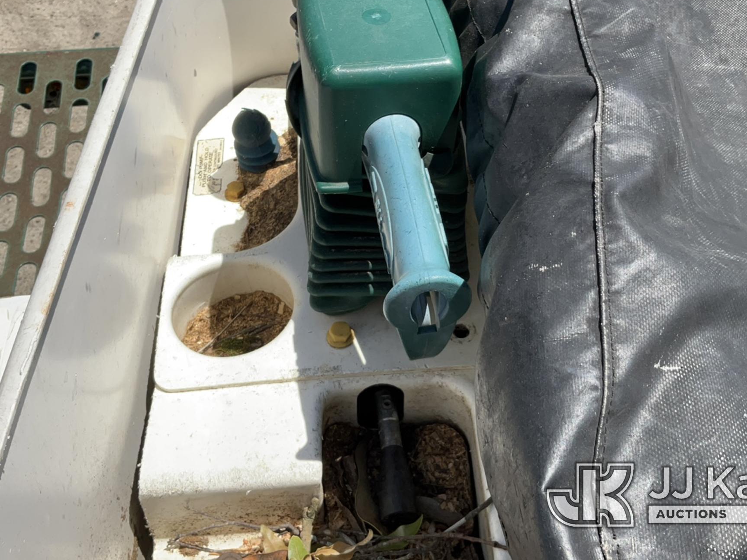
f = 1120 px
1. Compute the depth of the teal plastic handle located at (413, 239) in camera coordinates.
around 69.8 cm
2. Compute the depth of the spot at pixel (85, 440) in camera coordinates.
around 75.9 cm
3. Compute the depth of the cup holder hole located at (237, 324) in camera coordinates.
around 95.4 cm
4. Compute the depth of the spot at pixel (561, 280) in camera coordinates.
around 61.2 cm
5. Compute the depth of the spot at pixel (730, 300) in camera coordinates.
around 60.3 cm
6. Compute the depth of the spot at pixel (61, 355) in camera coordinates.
around 73.6 cm
